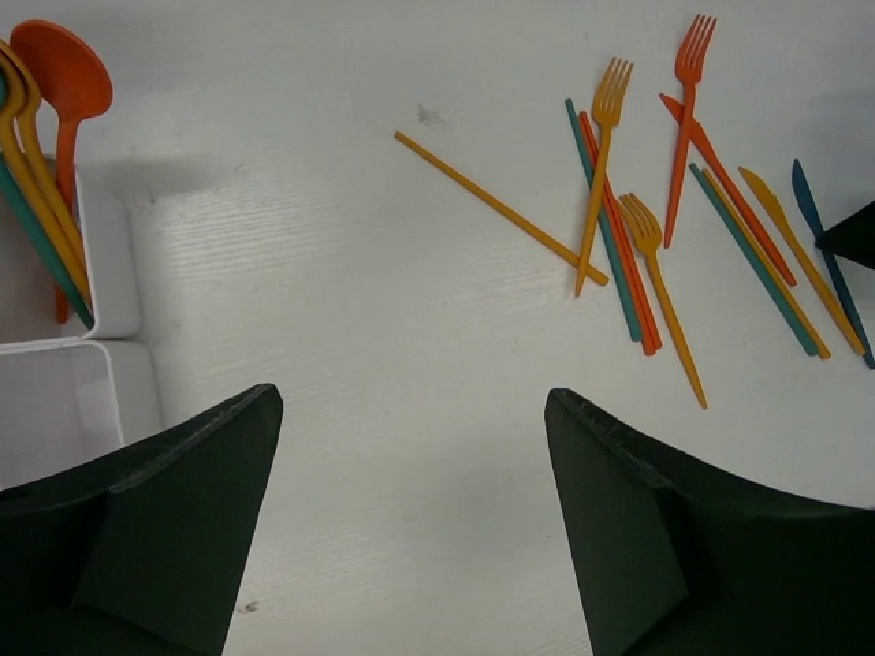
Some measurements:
To place the orange spoon near (62,75) at the red fork near (684,123), the robot would have to move it horizontally to the right in the image.
Compared with the orange spoon near (62,75), the lone orange stick near (499,205) is, in distance from the camera, farther.
the depth move for the red fork near (684,123) to reach the orange spoon near (62,75), relative to the camera, is closer
The red fork near (684,123) is the target; the vertical direction the white compartment box near (120,274) needs to travel in the image is up.
